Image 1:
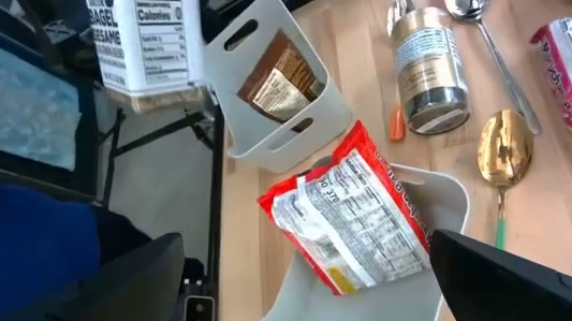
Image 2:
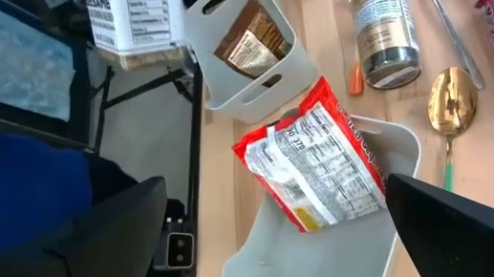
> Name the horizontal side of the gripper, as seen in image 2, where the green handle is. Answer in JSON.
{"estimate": "right"}
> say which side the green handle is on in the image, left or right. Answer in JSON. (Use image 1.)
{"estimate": "right"}
